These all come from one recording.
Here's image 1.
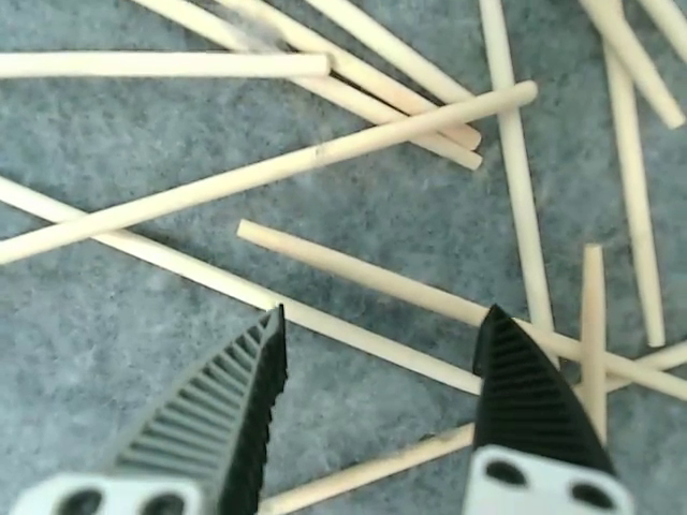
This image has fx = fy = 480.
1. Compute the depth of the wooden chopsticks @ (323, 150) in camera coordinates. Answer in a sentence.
The camera sees the wooden chopsticks @ (323, 150) at a depth of 138 millimetres.
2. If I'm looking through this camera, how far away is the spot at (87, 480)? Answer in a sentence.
From where the picture was taken, the spot at (87, 480) is about 74 millimetres away.
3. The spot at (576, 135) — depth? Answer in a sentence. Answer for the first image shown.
The range from the camera to the spot at (576, 135) is 149 millimetres.
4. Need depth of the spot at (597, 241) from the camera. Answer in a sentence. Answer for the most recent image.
From where the picture was taken, the spot at (597, 241) is about 154 millimetres away.
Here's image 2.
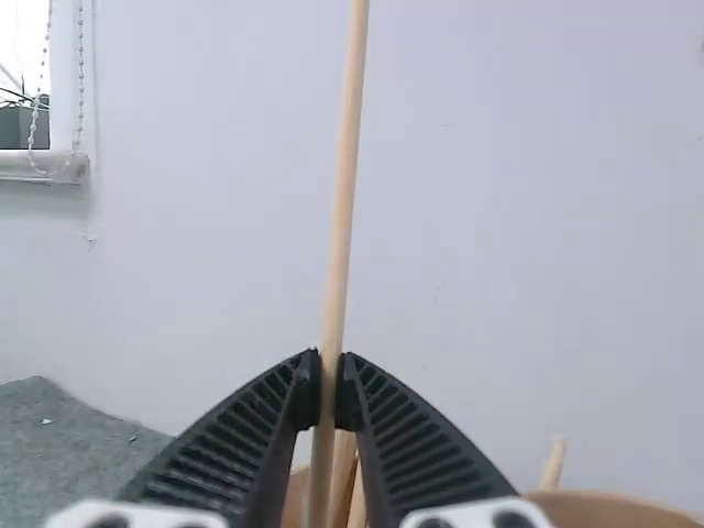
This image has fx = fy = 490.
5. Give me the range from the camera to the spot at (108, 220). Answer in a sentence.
The estimated depth of the spot at (108, 220) from the camera is 550 millimetres.
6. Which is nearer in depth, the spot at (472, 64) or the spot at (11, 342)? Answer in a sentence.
Comparing how far the spot at (472, 64) and the spot at (11, 342) are from the camera, the nearer is the spot at (472, 64).
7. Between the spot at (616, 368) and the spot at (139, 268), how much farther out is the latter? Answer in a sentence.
The extra depth of the spot at (139, 268) over the spot at (616, 368) is 189 millimetres.
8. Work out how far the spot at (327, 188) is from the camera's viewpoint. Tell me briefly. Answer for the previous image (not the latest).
The depth of the spot at (327, 188) is 151 millimetres.
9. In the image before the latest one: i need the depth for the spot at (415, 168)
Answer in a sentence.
The spot at (415, 168) lies at roughly 151 millimetres from the camera.
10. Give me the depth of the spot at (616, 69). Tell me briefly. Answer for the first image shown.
The camera depth at the spot at (616, 69) is 146 millimetres.
